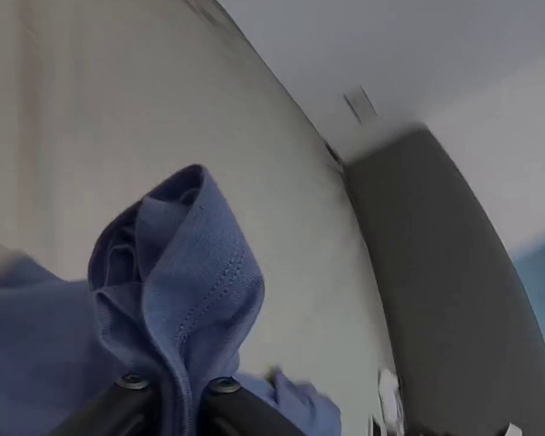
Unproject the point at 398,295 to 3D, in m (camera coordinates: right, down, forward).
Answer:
(0.458, 0.270, 1.159)

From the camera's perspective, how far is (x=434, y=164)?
137.1cm

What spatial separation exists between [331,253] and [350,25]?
0.979 m

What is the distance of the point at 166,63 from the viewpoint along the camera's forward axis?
54.2 cm

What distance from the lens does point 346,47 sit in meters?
1.353

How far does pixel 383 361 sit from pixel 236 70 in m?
1.014

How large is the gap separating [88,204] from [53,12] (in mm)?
286

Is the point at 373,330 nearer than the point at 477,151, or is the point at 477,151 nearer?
the point at 373,330

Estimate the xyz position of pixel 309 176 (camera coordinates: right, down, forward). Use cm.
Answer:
(12.7, -13.7, 112.6)

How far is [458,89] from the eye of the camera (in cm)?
152.2

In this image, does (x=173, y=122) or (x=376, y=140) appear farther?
(x=376, y=140)

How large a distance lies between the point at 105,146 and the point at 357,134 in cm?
154.2

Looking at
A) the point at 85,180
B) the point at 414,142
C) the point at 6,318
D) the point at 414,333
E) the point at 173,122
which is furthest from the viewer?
the point at 414,142

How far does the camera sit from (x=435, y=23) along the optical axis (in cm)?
128.2

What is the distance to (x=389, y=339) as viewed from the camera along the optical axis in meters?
1.084

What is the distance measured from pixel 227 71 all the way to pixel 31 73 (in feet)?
2.212

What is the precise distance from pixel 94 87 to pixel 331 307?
646mm

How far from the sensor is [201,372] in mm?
98

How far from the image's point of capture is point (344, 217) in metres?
1.383

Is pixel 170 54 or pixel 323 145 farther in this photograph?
pixel 323 145

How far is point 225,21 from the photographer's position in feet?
4.068

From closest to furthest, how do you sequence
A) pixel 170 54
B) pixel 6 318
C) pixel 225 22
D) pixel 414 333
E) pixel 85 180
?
pixel 6 318 < pixel 85 180 < pixel 170 54 < pixel 414 333 < pixel 225 22

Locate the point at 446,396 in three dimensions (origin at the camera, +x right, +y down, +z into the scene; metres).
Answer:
(0.558, 0.527, 0.874)
